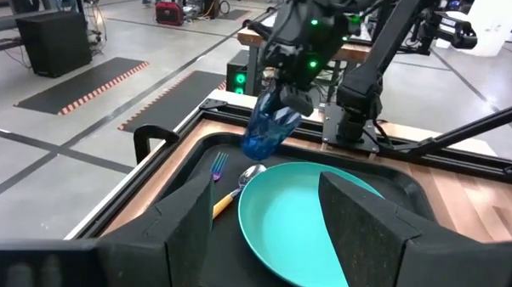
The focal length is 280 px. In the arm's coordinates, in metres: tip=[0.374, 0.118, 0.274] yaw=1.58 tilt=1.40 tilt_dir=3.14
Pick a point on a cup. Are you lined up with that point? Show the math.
Cup: pixel (270, 131)
Where the gripper would land if lowered vertically: below the image
Offset right in the image ~ 0.044 m
Offset up in the image ~ 0.338 m
Image right, in the arm's axes = (cos(yaw), sin(yaw)) = (cos(1.58), sin(1.58)) = (-0.009, 1.000)
Image up, in the arm's axes = (-sin(yaw), cos(yaw)) = (-1.000, -0.009)
Move = offset right * image right + offset up * image up = 0.044 * (-0.009, 1.000) + 0.338 * (-1.000, -0.009) = (-0.338, 0.041) m
Goal = tip + move = (0.374, 0.118) + (-0.338, 0.041) = (0.036, 0.159) m
Distance to move = sqrt((-0.338)**2 + 0.041**2) = 0.340 m
Lined up (within 0.02 m)? 0.340 >= 0.02, so no
